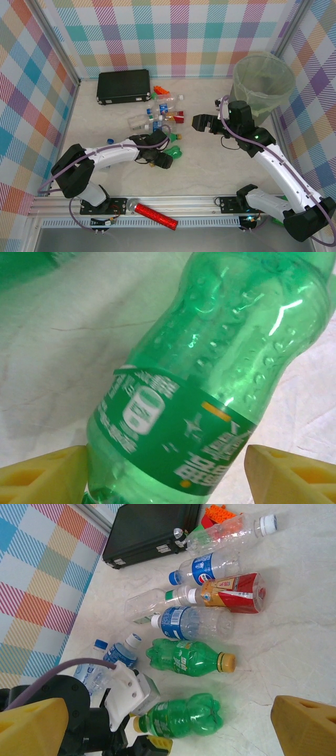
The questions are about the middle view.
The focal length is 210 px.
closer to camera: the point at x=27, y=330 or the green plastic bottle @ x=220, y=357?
the green plastic bottle @ x=220, y=357

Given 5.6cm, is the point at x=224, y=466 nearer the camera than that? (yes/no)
no

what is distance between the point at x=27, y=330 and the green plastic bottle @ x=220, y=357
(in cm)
about 9.8cm

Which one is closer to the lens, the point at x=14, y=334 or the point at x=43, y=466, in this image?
the point at x=43, y=466

